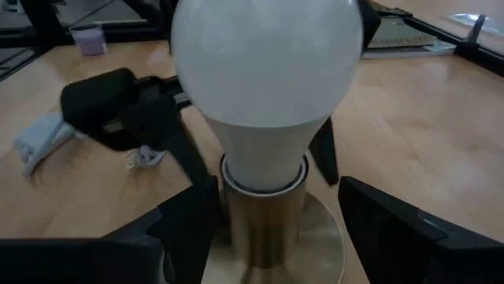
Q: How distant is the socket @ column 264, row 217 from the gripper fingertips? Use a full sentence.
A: Right now, the socket @ column 264, row 217 is 1.9 centimetres from the gripper tips.
